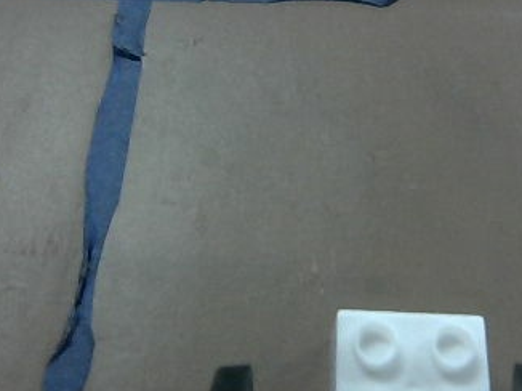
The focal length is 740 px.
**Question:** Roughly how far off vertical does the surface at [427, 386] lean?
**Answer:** 83°.

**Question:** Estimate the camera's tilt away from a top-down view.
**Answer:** 26°.

